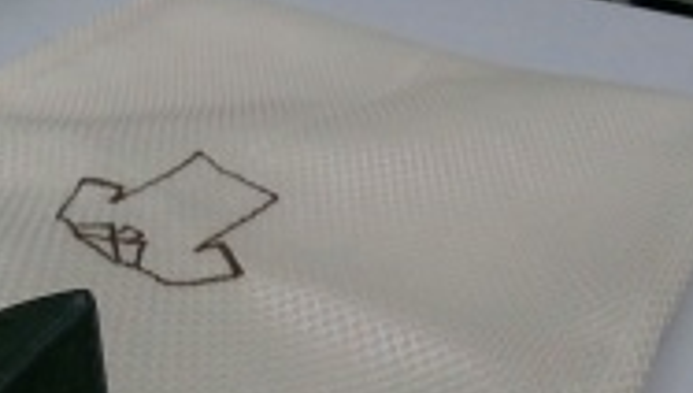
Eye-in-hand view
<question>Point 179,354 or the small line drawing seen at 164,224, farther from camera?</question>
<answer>Out of point 179,354 and the small line drawing seen at 164,224, the one further from the camera is the small line drawing seen at 164,224.</answer>
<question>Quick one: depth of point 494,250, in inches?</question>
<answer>In this image, the depth of point 494,250 is roughly 10.6 inches.</answer>
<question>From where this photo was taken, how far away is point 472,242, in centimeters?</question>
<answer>Point 472,242 is at a depth of 27.3 centimeters.</answer>
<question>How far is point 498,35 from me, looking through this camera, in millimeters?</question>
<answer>The depth of point 498,35 is 418 millimeters.</answer>
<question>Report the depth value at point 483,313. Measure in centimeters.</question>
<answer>Point 483,313 sits 24.5 centimeters from the camera.</answer>
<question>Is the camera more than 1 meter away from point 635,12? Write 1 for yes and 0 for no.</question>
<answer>0</answer>
